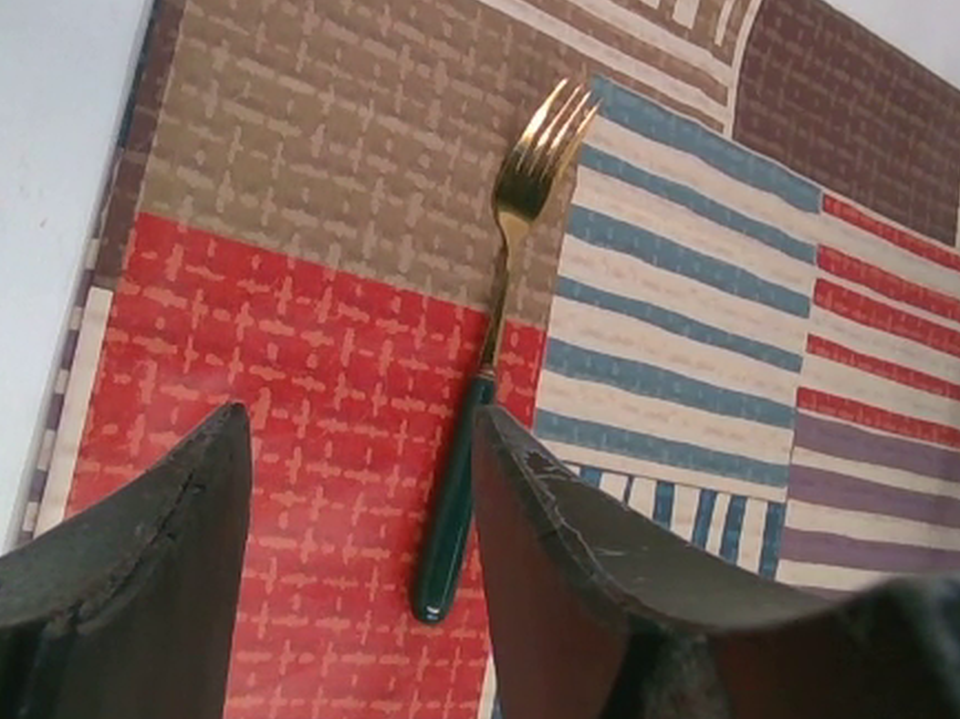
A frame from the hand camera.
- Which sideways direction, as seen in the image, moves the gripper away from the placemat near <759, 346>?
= left
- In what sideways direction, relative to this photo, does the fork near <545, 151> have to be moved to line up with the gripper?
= left
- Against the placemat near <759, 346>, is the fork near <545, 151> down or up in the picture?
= up
